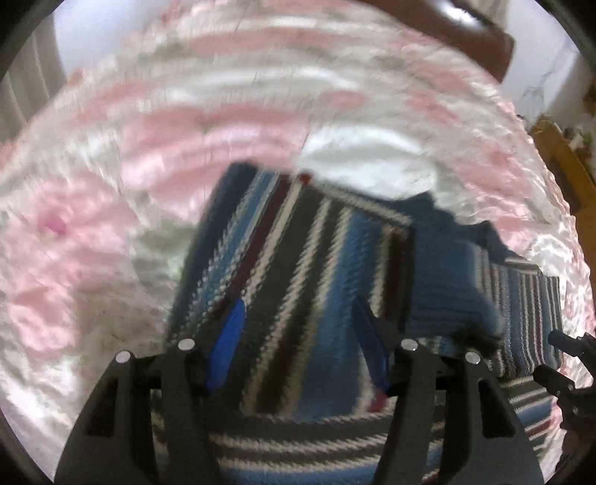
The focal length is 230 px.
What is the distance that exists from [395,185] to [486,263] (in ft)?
0.469

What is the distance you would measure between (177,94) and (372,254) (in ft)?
1.011

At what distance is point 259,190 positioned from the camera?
6.71 inches

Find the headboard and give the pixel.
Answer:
[481, 41]

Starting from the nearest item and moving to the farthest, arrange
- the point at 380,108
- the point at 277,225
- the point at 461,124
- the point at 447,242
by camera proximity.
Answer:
the point at 277,225, the point at 447,242, the point at 380,108, the point at 461,124

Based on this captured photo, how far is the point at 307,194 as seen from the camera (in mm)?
186

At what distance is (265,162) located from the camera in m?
0.196

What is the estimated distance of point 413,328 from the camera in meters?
0.154

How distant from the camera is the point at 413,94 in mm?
370

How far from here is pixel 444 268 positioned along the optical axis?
180mm

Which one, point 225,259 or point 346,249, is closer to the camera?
point 225,259

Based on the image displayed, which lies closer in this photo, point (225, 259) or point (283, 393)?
point (283, 393)

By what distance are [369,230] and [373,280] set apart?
0.145 ft

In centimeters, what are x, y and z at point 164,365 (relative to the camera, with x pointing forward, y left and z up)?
(6.0, 4.5, -4.0)

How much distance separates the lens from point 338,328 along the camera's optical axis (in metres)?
0.145

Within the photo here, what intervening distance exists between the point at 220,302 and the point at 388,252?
0.136m

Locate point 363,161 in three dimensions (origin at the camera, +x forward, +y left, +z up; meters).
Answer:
(0.225, -0.068, 0.088)

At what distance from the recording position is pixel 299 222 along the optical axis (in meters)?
0.173
